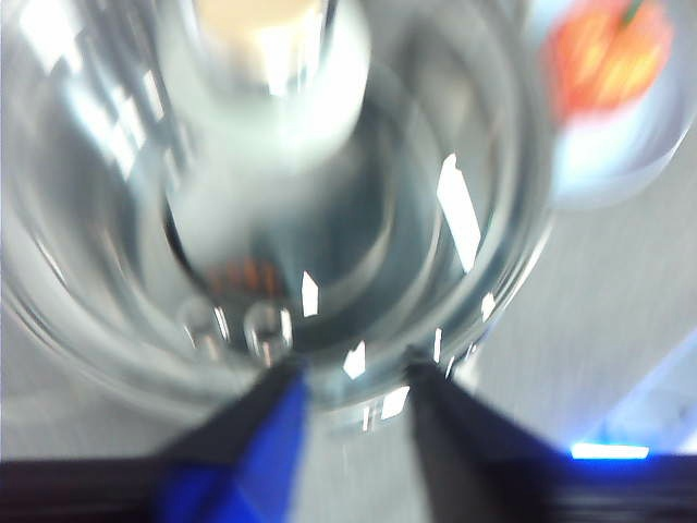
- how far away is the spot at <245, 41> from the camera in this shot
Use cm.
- 13.9 cm
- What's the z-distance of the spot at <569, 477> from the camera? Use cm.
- 5.4 cm
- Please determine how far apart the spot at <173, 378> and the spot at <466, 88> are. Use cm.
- 18.5 cm
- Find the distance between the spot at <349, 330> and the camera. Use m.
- 0.267 m
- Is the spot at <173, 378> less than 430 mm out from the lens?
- Yes
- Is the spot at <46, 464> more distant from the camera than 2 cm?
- Yes
